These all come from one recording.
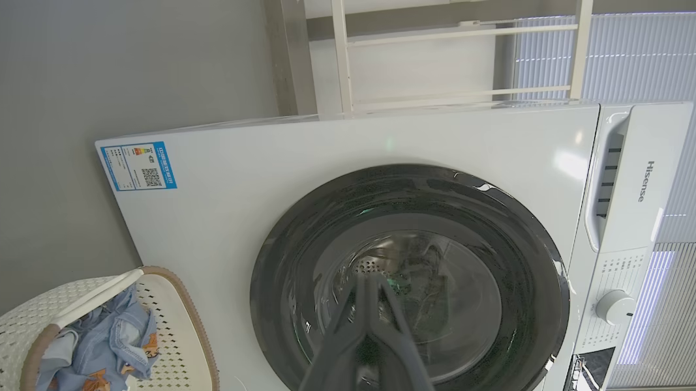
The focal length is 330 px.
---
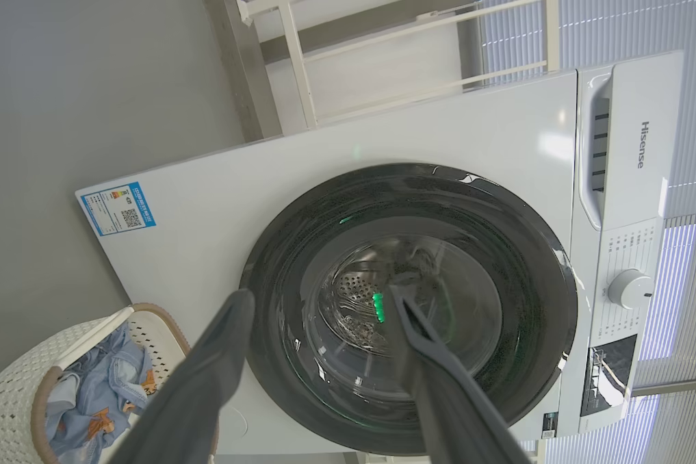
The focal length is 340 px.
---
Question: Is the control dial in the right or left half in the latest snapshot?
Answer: right

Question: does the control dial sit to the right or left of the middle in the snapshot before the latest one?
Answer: right

